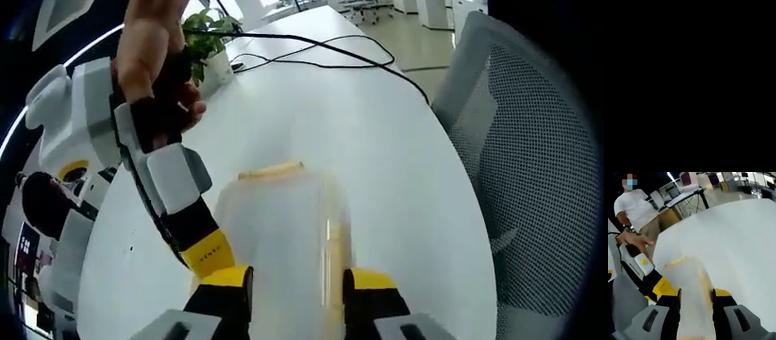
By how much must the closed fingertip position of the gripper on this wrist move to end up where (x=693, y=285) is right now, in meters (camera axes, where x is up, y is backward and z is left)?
(-0.025, -0.070, 0.012)

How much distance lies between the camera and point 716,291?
0.292 ft

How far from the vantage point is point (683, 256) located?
0.893 feet

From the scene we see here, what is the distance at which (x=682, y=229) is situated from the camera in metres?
0.394

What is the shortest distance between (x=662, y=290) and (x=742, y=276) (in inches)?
6.99

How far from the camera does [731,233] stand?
23.4 centimetres

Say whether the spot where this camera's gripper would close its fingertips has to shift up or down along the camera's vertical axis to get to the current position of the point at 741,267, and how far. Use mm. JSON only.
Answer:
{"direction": "up", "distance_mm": 27}

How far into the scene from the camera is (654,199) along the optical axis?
10.466 ft

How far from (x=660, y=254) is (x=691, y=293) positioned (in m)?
0.250

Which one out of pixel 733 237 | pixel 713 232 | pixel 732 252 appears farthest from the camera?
pixel 713 232

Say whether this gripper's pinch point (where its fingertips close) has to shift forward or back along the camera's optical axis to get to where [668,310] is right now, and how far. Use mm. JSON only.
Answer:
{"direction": "back", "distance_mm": 74}

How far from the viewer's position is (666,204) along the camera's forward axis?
49.3 centimetres

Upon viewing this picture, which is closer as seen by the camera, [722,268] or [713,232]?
[722,268]

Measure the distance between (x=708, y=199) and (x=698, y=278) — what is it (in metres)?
1.653

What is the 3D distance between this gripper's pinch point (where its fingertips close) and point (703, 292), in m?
0.064

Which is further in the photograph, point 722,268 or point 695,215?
point 695,215

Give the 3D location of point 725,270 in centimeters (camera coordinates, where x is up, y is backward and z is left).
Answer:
(-3.7, -17.9, -8.7)

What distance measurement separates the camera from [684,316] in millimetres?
151

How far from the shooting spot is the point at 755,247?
0.164 m

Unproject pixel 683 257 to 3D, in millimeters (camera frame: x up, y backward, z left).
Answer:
(-4, -268, 30)

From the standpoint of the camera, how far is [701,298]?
0.556ft

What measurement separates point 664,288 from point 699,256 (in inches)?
6.39

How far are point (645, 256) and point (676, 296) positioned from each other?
7.3 cm

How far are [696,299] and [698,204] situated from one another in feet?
3.066

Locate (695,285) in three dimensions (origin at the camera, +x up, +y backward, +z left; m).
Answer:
(-0.082, -0.193, -0.010)

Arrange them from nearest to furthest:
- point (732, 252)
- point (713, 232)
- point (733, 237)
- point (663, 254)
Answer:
point (732, 252), point (733, 237), point (713, 232), point (663, 254)

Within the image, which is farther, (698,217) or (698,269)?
(698,217)
